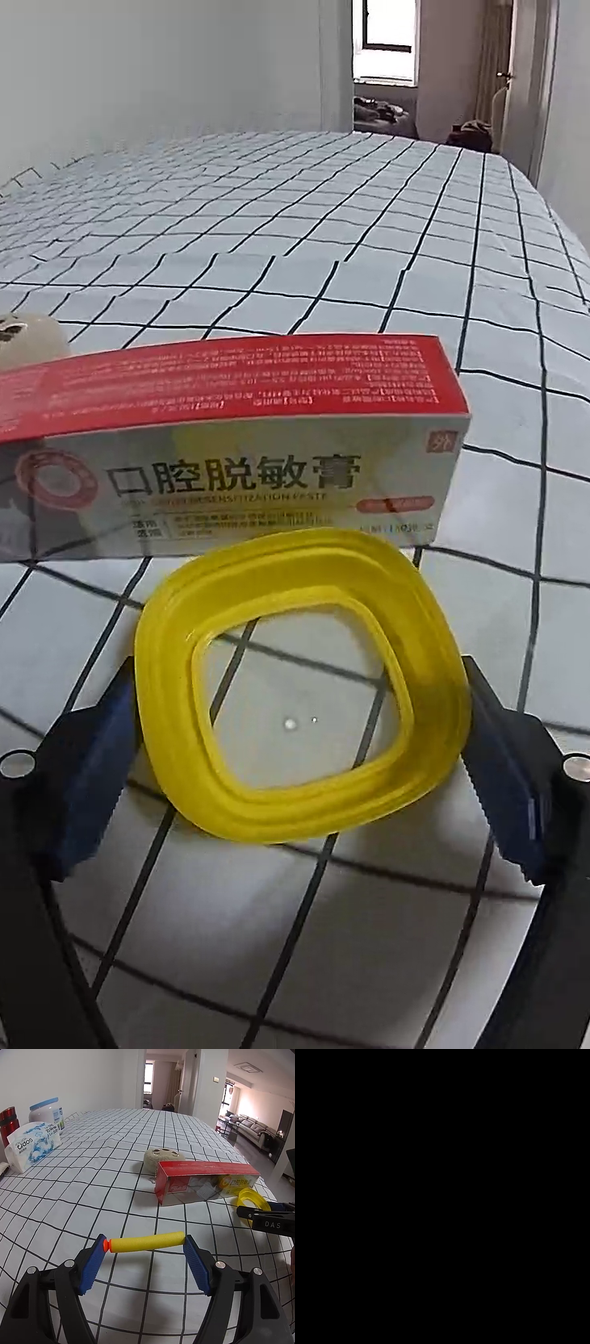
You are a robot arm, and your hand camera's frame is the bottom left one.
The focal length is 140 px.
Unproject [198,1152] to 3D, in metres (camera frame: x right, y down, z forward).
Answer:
(0.142, -0.124, 0.356)

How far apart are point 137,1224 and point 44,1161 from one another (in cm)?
31.0

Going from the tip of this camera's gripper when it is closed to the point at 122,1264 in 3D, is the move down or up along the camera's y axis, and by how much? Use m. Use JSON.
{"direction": "down", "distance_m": 0.033}

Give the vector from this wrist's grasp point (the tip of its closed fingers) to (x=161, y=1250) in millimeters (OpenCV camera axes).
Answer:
(18, 23, 20)

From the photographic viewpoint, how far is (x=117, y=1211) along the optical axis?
0.613 ft

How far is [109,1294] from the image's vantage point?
0.355 ft

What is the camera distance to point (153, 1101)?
4764mm

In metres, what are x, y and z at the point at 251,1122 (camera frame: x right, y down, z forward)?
(4.145, -2.964, 3.782)

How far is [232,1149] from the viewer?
0.439m

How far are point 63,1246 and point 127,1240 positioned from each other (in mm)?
92

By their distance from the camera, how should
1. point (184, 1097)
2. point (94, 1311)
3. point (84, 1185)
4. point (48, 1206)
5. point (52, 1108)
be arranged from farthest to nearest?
point (184, 1097), point (52, 1108), point (84, 1185), point (48, 1206), point (94, 1311)

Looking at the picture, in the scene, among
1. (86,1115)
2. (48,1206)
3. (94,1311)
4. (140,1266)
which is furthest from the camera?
(86,1115)

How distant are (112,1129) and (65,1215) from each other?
395 millimetres

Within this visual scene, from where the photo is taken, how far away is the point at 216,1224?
7.16 inches

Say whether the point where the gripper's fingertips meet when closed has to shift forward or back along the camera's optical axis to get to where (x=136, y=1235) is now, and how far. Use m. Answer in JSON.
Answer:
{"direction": "forward", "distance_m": 0.032}

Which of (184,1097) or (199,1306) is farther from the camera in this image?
(184,1097)

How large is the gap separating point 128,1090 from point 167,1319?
2.299 metres

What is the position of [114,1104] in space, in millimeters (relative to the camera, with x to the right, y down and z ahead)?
(-411, -1189, 1475)

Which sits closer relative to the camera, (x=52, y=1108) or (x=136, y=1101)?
(x=52, y=1108)

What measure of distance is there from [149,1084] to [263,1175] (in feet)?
17.521

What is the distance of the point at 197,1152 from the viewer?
358 mm

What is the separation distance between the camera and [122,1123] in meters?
0.523

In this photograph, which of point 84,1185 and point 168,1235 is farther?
point 84,1185

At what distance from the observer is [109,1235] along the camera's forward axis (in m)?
0.159

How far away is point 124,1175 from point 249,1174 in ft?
0.762

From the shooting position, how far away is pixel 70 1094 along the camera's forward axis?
2.003 ft

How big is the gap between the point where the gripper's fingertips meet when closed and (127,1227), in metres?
0.046
